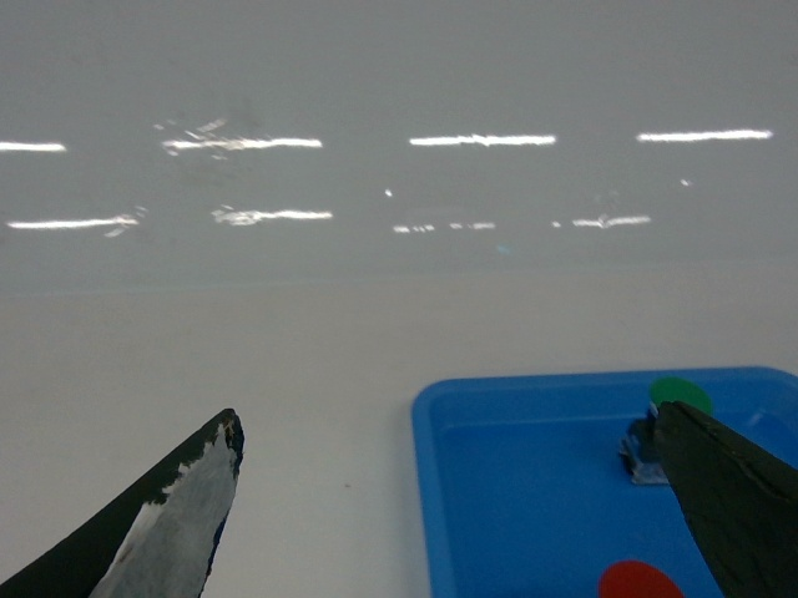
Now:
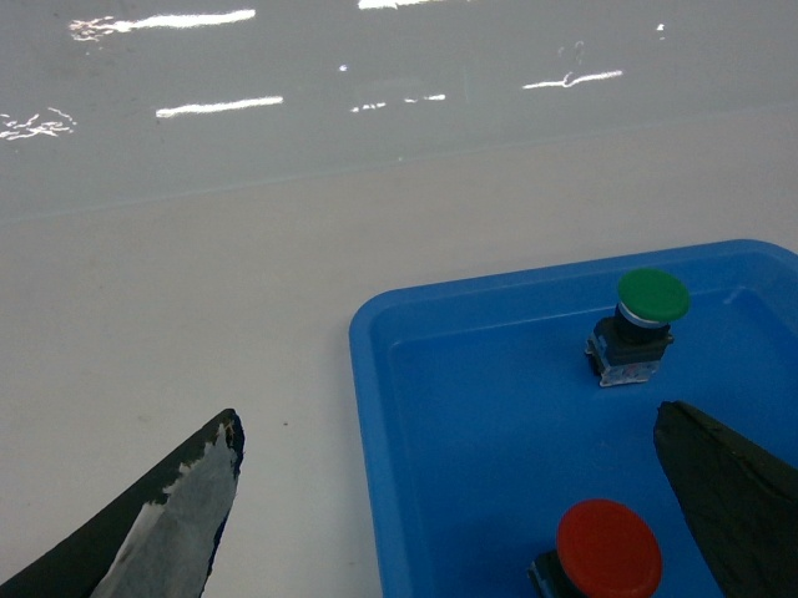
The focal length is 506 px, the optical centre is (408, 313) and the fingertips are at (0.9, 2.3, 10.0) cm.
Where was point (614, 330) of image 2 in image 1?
[645, 431]
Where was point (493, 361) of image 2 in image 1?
[535, 452]
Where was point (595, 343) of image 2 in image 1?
[628, 442]
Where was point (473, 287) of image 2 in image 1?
[519, 383]
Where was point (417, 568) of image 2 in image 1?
out of view
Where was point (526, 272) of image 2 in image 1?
[567, 375]
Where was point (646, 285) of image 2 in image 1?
[674, 389]
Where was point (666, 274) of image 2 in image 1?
[692, 384]
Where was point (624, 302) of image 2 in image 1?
[654, 402]
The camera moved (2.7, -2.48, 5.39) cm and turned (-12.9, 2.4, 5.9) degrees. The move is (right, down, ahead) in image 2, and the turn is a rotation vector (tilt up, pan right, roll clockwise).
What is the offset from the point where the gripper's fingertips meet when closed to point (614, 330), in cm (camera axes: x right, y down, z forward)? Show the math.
Match in image 1: (645, 431)
Lens distortion: small
With the camera's turn undone = (645, 431) rotated by (12.9, -2.4, -5.9) degrees = (620, 291)
Shift in y = 291 - 330 = -39 px
Pixels from centre = 291 - 313 = -22 px
Depth = (focal length * move down - pixels from centre * move ahead) / shift = (506 * (-2.48) - (-22) * 5.39) / (-39) = (-1254.88 - (-118.58)) / (-39) = -1136.3 / (-39) = 29.1 cm
Right of the camera = (x - centre x) * depth / focal length = (614 - 408) * 29.1 / 506 = 11.8 cm
Down from the camera = (y - centre y) * depth / focal length = (330 - 313) * 29.1 / 506 = 1.0 cm
Offset = (right, down, depth) - fingertips = (11.8, 1.0, 29.1) - (0.9, 2.3, 10.0) = (10.9, -1.3, 19.1) cm
Between the fingers? no
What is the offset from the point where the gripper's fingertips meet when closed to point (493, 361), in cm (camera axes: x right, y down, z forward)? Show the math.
Match in image 1: (535, 452)
Lens distortion: small
With the camera's turn undone = (535, 452) rotated by (12.9, -2.4, -5.9) degrees = (516, 322)
Shift in y = 322 - 361 = -39 px
Pixels from centre = 322 - 313 = 9 px
Depth = (focal length * move down - pixels from centre * move ahead) / shift = (506 * (-2.48) - 9 * 5.39) / (-39) = (-1254.88 - 48.51) / (-39) = -1303.39 / (-39) = 33.4 cm
Right of the camera = (x - centre x) * depth / focal length = (493 - 408) * 33.4 / 506 = 5.6 cm
Down from the camera = (y - centre y) * depth / focal length = (361 - 313) * 33.4 / 506 = 3.2 cm
Offset = (right, down, depth) - fingertips = (5.6, 3.2, 33.4) - (0.9, 2.3, 10.0) = (4.7, 0.9, 23.4) cm
Between the fingers? no
